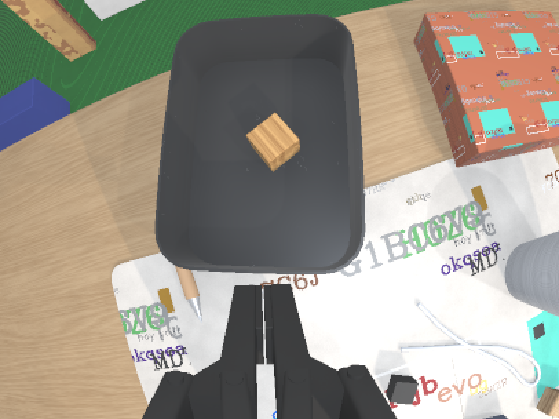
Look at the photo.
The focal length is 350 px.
The lateral correction needed for the bin @ (230, 178) is to the left.
The lateral correction needed for the block @ (554, 403) is to the right.
The lateral correction needed for the cube @ (401, 389) is to the right.
